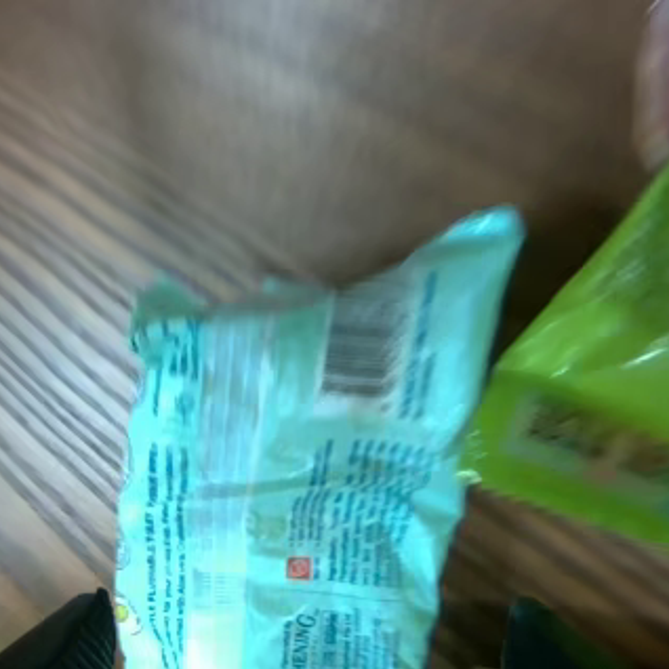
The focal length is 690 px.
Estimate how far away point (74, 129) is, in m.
0.188
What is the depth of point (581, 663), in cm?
7.1
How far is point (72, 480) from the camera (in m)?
0.205
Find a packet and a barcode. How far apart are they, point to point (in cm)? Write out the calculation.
Packet: at (293, 503), depth ≈ 14.0 cm
Barcode: at (367, 333), depth ≈ 12.5 cm
Difference across the image ≈ 3.7 cm
Depth difference = 14.0 - 12.5 = 1.5 cm
Total distance = sqrt(difference across the image^2 + depth difference^2) = sqrt(3.7^2 + 1.5^2) = 4.0 cm
